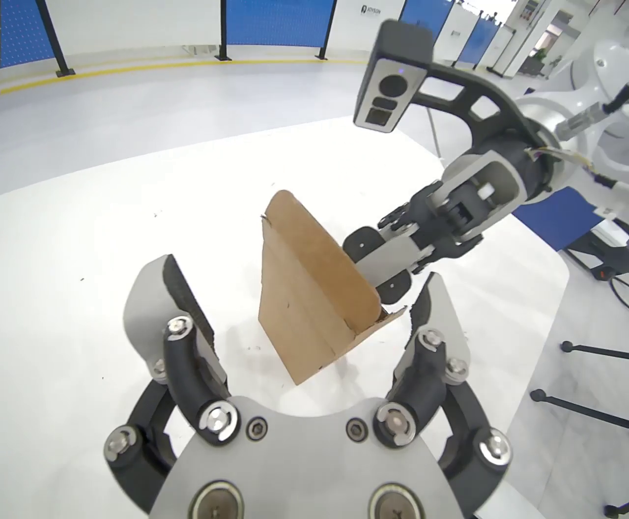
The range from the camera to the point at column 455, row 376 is 7.6 cm.
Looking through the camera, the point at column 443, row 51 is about 384.9 cm away.
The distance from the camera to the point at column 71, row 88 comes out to 148.6 cm.
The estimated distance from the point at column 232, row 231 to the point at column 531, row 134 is 30.8 cm.
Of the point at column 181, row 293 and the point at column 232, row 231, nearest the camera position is the point at column 181, row 293.
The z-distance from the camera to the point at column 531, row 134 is 14.5 cm.
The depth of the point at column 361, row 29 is 293.7 cm.
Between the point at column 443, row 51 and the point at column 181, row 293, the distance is 587.3 cm.
